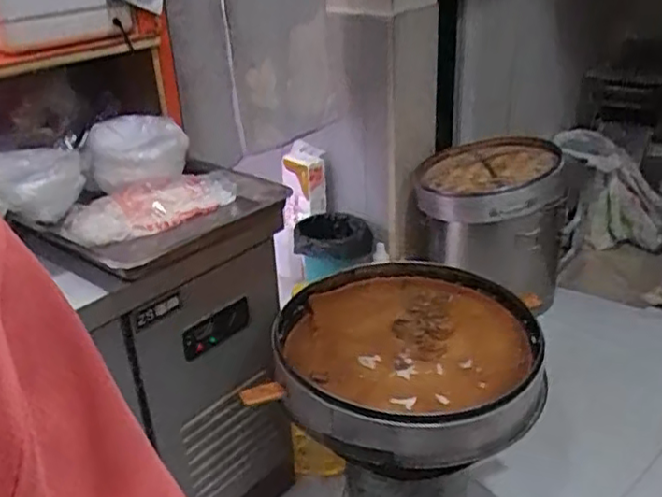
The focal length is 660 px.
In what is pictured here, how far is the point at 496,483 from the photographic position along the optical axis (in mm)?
1531

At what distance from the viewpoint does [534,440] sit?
63.46 inches

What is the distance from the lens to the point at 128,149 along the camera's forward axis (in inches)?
41.75

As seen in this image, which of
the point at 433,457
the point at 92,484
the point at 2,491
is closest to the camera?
the point at 2,491

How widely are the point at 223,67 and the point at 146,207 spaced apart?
68.9cm

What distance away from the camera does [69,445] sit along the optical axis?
21.1 centimetres

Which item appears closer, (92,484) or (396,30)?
(92,484)

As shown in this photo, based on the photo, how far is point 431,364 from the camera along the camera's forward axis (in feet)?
3.78

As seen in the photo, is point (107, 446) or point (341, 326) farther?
point (341, 326)

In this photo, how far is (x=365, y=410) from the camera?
3.318ft

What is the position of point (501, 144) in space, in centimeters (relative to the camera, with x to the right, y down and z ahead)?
(37.9, -23.2, 146.8)

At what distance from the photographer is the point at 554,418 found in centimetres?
167.2

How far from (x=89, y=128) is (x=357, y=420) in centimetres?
63.2

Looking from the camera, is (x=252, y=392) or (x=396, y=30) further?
(x=396, y=30)

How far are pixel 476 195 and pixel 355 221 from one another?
0.45 metres

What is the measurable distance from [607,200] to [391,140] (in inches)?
27.66

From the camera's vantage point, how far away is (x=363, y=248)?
1.86m

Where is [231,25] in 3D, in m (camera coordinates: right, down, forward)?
(-0.233, -0.521, 1.544)

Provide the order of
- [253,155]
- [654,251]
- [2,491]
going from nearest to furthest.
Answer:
[2,491], [253,155], [654,251]

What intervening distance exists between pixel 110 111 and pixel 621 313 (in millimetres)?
1490

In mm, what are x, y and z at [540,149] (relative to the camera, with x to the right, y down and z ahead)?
(465, -219, 1463)

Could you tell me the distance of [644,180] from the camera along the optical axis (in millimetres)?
1866

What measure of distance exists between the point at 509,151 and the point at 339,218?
653 mm
